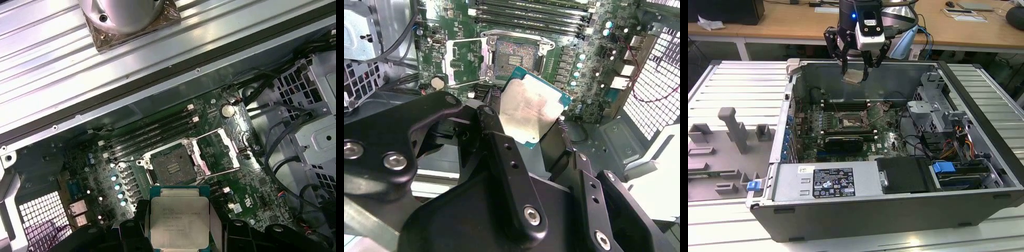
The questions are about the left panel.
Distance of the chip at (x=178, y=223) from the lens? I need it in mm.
154 mm
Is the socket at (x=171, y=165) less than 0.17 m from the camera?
nope
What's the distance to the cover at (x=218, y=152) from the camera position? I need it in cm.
32.8 cm
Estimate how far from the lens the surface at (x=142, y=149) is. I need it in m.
0.330 m
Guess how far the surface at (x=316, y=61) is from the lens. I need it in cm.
25.6 cm
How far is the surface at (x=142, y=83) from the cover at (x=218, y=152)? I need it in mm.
191 mm
